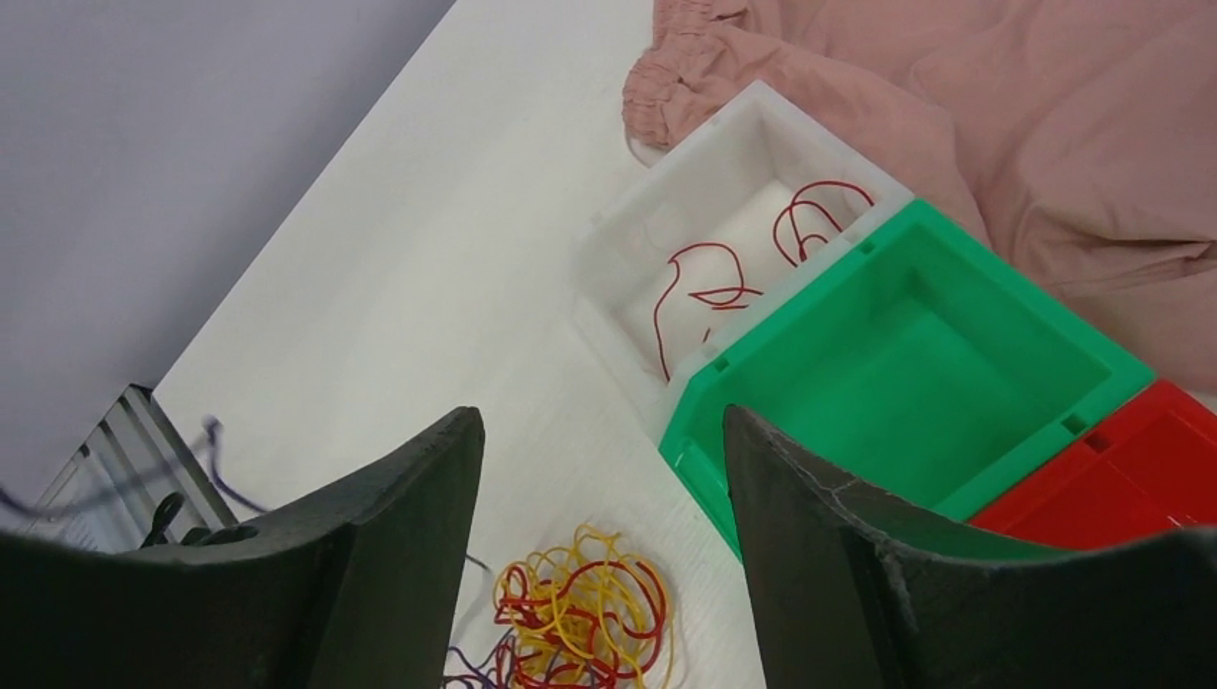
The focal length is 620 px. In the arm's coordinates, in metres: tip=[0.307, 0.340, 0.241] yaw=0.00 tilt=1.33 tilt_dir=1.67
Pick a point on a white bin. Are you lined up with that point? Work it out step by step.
White bin: at (712, 194)
Spot straight below the gripper: (760, 535)
Offset right in the picture ≈ -0.002 m
Offset up in the picture ≈ 0.205 m
Picture right, in the arm's axes = (cos(yaw), sin(yaw)) = (cos(0.00), sin(0.00)) = (1.000, 0.000)
Picture up, in the arm's axes = (-sin(yaw), cos(yaw)) = (0.000, 1.000)
Move = offset right × picture right + offset up × picture up = -0.002 × (1.000, 0.000) + 0.205 × (0.000, 1.000) = (-0.002, 0.205) m
Goal = tip + move = (0.307, 0.340) + (-0.002, 0.205) = (0.305, 0.545) m
Distance to move = √((-0.002)² + 0.205²) = 0.205 m
Lined up (within 0.02 m)? 0.205 ≥ 0.02, so no
